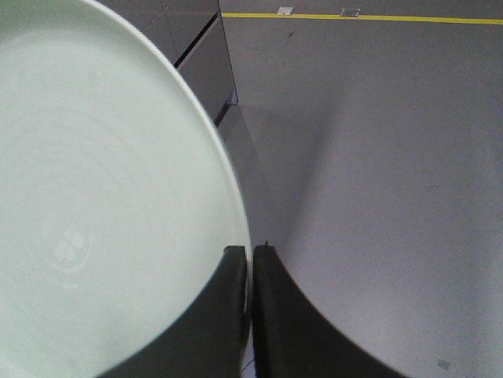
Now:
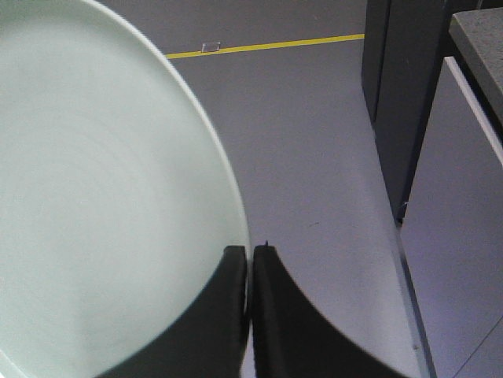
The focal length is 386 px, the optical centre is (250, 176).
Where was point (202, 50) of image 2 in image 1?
[341, 14]
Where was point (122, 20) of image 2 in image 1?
moved
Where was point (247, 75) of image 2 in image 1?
[384, 42]
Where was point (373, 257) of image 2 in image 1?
[492, 226]
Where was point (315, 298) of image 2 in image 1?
[424, 249]
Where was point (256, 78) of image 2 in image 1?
[393, 46]
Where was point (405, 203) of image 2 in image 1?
out of view
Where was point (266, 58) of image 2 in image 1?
[406, 29]
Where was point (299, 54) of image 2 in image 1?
[442, 29]
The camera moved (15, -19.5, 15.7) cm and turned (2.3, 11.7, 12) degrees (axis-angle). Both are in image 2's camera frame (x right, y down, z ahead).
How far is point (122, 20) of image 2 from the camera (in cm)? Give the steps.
In image 1: it moved, so can't triangulate
Estimated depth ≈ 12.5 cm
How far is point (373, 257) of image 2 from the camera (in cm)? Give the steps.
In image 1: (492, 226)
Lens distortion: small
With the camera's turn undone = (492, 226) rotated by (-2.3, -11.7, -12) degrees = (400, 197)
Shift in y = 197 - 257 = -60 px
Pixels from centre = 197 - 176 = 21 px
Depth = (focal length * move down - pixels from centre * move ahead) / shift = (386 * (-19.5) - 21 * 15.7) / (-60) = (-7527 - 329.7) / (-60) = -7856.7 / (-60) = 130.9 cm
